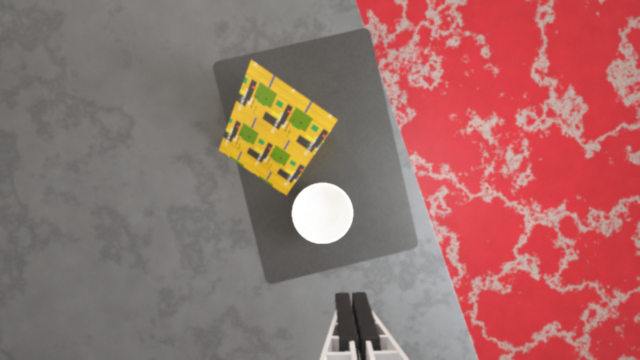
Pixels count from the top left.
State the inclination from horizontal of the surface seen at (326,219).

0 deg

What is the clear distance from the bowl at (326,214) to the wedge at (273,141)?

1.8 cm

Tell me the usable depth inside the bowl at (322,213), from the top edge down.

3.1 cm

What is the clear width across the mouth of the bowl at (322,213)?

9.0 cm

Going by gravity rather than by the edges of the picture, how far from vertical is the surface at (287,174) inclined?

45 deg

